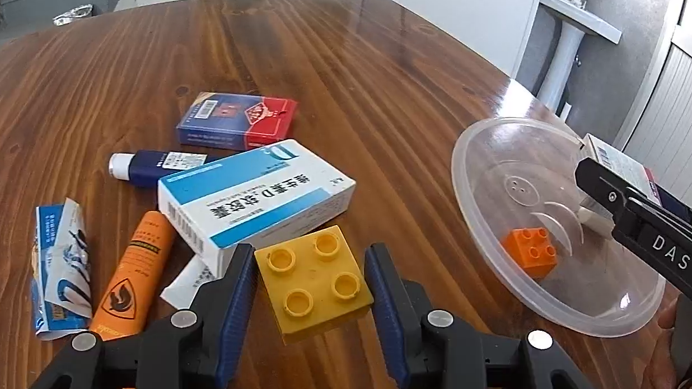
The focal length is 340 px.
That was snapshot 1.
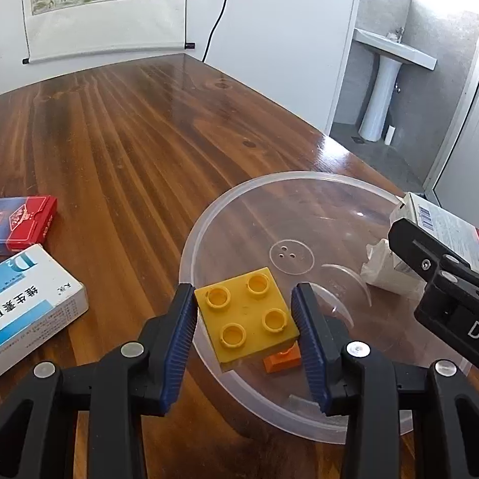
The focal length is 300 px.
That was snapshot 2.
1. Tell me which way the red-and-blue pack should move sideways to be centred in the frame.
Right.
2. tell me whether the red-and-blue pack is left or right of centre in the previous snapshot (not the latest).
Left.
